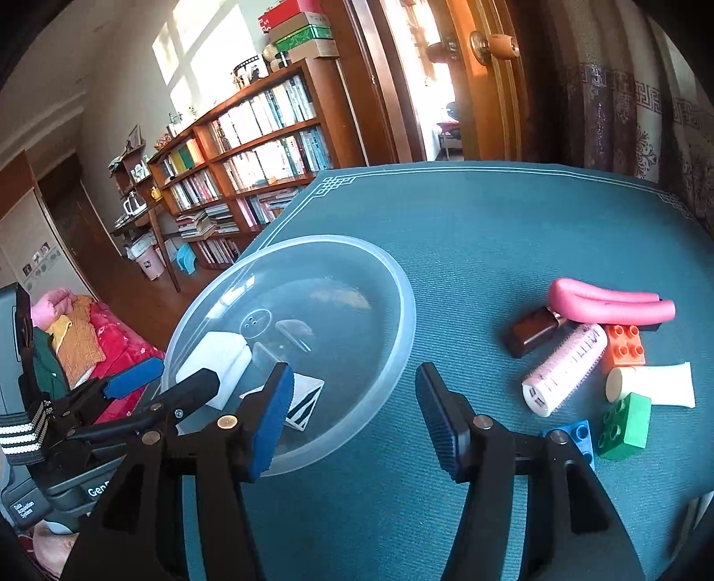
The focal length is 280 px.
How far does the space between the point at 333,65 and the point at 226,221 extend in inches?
45.65

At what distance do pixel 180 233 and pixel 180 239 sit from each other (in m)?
0.129

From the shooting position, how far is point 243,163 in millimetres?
1254

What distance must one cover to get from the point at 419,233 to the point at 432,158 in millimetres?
2633

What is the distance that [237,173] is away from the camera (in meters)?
1.315

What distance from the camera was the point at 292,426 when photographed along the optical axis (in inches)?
6.49

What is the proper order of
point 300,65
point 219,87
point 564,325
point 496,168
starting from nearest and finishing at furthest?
point 564,325 → point 496,168 → point 300,65 → point 219,87

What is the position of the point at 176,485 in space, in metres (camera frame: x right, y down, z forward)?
(-0.051, 0.054, 0.053)

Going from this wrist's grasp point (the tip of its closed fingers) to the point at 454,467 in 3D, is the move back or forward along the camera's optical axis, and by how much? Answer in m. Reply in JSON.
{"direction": "back", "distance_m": 0.070}

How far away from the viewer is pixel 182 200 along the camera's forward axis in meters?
1.680

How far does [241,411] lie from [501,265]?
0.231 metres

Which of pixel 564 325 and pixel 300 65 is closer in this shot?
pixel 564 325

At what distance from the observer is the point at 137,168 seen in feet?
5.506

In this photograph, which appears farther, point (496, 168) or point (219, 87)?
point (219, 87)

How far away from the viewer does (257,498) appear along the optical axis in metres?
0.136

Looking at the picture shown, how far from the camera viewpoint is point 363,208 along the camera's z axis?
1.206ft

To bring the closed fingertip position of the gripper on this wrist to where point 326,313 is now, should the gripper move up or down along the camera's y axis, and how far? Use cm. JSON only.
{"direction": "up", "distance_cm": 2.3}

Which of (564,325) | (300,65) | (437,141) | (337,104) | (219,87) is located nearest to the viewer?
(564,325)

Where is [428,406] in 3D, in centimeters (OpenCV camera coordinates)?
(2.7, 3.9, 9.1)

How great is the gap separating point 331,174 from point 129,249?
9.361ft

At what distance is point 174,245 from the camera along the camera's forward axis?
2161mm

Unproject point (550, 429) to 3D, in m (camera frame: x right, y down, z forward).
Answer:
(0.118, 0.078, 0.117)

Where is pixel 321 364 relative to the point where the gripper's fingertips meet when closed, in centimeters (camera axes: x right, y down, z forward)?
(-2.4, 1.3, 7.2)

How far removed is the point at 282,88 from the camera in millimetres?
886

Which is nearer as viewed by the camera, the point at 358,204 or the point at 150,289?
the point at 358,204

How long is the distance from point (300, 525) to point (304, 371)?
0.114 meters

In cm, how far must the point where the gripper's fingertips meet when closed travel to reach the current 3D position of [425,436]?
6.5
